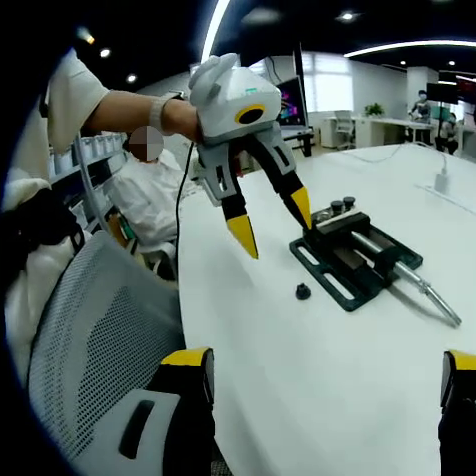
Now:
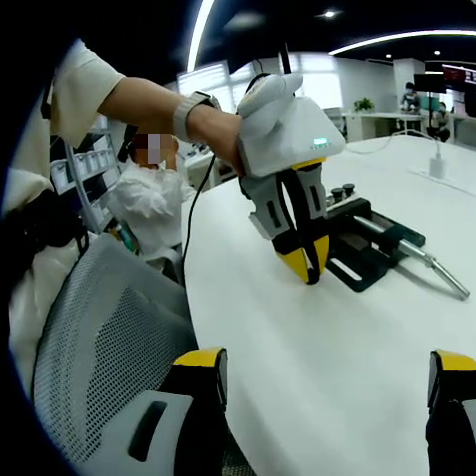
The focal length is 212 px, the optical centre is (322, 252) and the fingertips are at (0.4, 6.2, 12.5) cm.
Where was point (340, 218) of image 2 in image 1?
[337, 233]
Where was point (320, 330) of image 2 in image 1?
[309, 346]
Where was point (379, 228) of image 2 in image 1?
[376, 247]
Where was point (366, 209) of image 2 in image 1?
[365, 225]
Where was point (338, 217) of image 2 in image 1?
[335, 232]
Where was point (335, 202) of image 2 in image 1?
[333, 215]
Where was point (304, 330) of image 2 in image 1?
[293, 345]
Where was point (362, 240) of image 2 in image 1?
[358, 258]
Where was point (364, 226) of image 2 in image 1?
[361, 244]
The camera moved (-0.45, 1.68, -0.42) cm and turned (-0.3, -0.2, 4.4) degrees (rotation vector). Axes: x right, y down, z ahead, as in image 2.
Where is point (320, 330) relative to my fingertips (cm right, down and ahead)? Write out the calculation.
Same point in image 1: (309, 346)
Lens distortion: too large to triangulate
Depth by eye ≈ 19.8 cm
Right of the camera ≈ -0.2 cm
Down from the camera ≈ 7.6 cm
Offset = (right, down, depth) - fingertips = (-0.2, 7.6, 19.8) - (0.4, 6.2, 12.5) = (-0.6, 1.4, 7.3) cm
Between the fingers? no
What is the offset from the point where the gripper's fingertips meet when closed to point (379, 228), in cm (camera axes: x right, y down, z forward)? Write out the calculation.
Same point in image 1: (376, 247)
Lens distortion: small
Without the rotation = (376, 247) rotated by (0.3, 0.2, -4.4) degrees = (376, 242)
Shift in y = 242 - 228 = 14 px
Pixels from centre = 242 - 252 = -10 px
Depth = (focal length × move down - pixels from centre × move ahead) / shift = (212 × 1.68 - (-10) × (-0.42)) / 14 = (356.16 - 4.2) / 14 = 351.96 / 14 = 25.1 cm
Right of the camera ≈ 6.9 cm
Down from the camera ≈ -3.0 cm
Offset = (right, down, depth) - fingertips = (6.9, -3.0, 25.1) - (0.4, 6.2, 12.5) = (6.5, -9.2, 12.6) cm
Between the fingers? no
